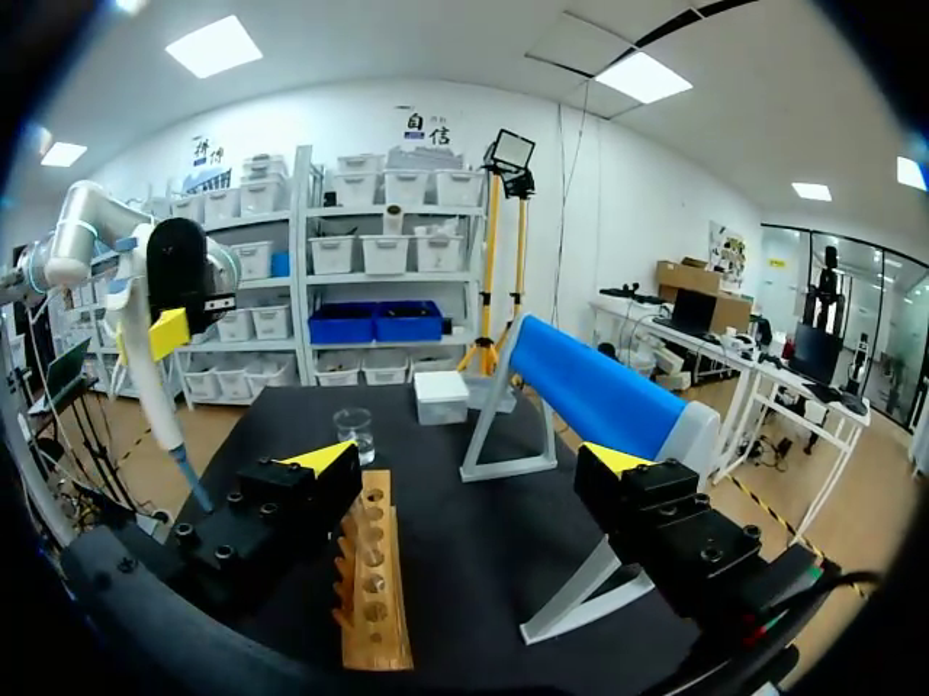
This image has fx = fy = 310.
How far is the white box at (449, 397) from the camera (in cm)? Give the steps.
Actual size: about 10.8 cm
Endpoints: (416, 399), (470, 396)
Size in the image = sqrt((470 - 416)^2 + (399 - 396)^2) = 54 px
Distance = focal length * actual size / size in the image = 310 * 10.8 / 54 = 62.0 cm
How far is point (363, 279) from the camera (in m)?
1.751
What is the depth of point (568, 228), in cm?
252.6
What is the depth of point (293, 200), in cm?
150.0
